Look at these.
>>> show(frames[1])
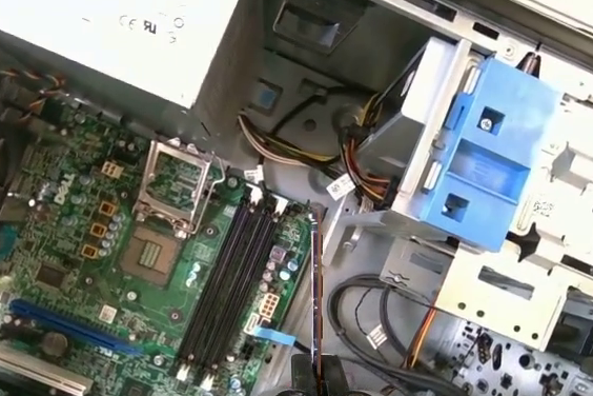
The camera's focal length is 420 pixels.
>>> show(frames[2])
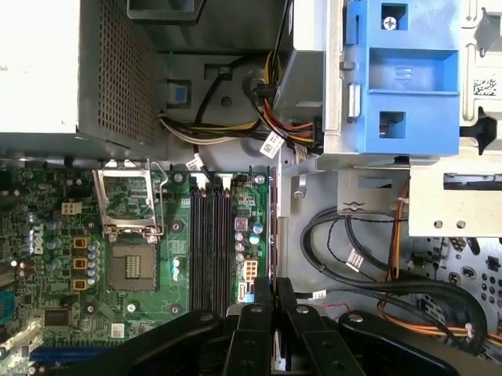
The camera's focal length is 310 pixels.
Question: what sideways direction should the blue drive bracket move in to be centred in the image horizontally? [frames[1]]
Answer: left

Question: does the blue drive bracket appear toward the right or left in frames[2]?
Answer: right

